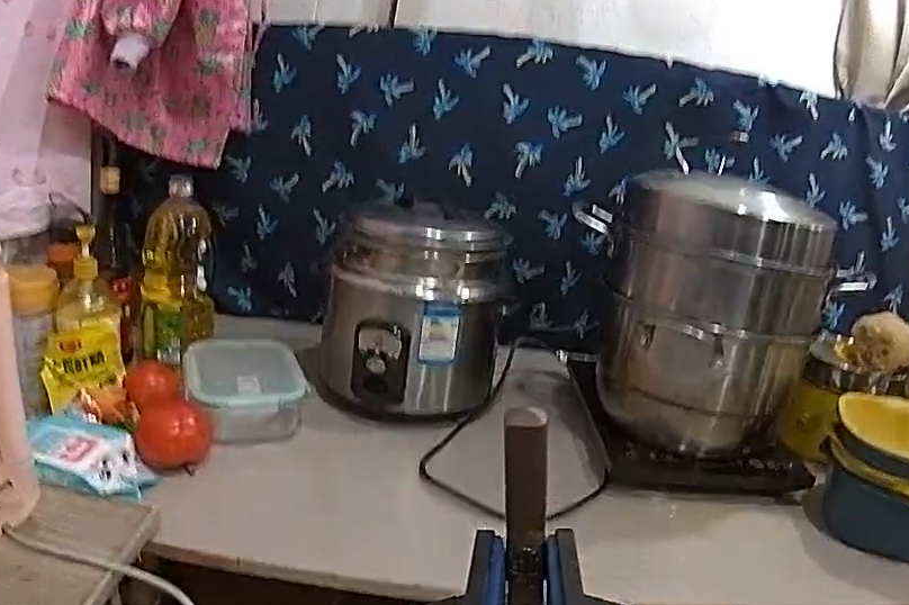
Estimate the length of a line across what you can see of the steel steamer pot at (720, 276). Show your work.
Real size ≈ 33.8 cm
Edges: (608, 412), (766, 185)
Size in pixels = √((766 - 608)² + (412 - 185)²) = 277 px
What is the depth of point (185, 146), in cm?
92.6
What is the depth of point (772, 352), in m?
0.788
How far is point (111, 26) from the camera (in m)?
0.719
